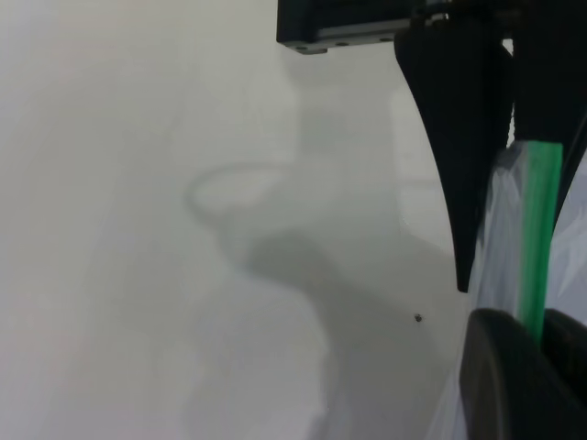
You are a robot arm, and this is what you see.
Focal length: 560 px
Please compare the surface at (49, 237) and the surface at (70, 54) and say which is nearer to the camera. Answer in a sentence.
I'd say the surface at (49, 237).

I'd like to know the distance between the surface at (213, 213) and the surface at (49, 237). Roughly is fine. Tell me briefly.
About 89mm apart.

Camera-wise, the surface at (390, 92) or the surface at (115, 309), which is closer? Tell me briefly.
The surface at (115, 309), it seems.

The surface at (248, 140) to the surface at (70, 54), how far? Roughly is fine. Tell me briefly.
Around 130mm, point to point.

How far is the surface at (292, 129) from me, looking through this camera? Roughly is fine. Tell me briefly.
345mm from the camera.

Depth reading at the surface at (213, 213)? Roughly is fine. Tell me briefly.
About 320mm.

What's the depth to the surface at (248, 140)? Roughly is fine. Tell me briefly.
Looks like 340mm.

